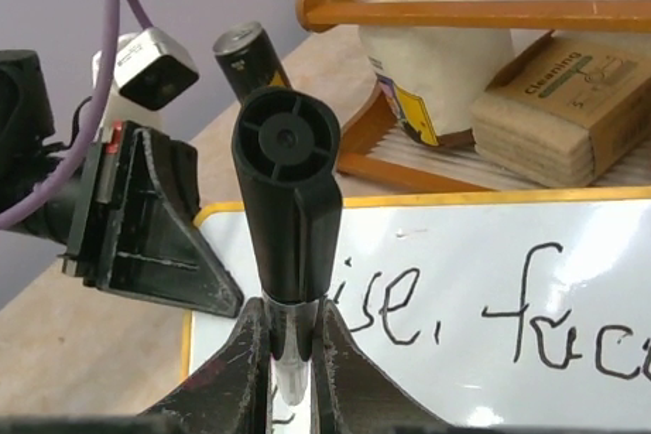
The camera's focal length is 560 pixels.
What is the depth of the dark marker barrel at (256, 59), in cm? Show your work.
True span ≈ 5.4 cm
Edge pixels: (225, 74), (275, 51)
Apparent span = √((275 − 225)² + (74 − 51)²) = 55 px
Depth = focal length × true span ÷ apparent span = 560 × 5.4 ÷ 55 = 55.0 cm
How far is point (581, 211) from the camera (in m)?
0.229
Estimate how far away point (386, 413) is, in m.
0.082
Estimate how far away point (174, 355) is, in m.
0.488
